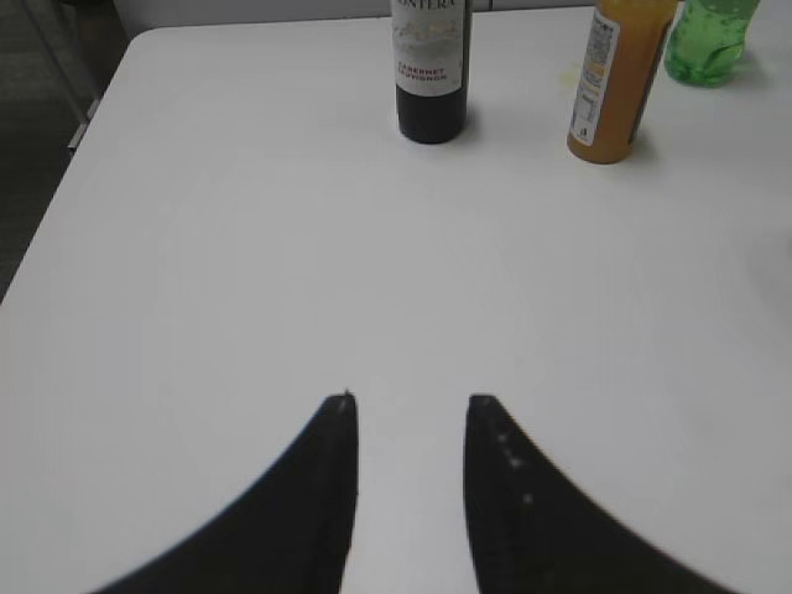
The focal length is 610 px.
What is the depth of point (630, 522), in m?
0.318
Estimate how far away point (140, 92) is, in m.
0.616
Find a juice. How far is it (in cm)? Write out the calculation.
Pixel: (621, 81)
Endpoints: (583, 68), (652, 85)
Size in the image = sqrt((652 - 583)^2 + (85 - 68)^2) = 71 px
True size: about 5.1 cm
Depth = focal length * true size / size in the image = 610 * 5.1 / 71 = 43.8 cm
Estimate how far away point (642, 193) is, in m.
0.469
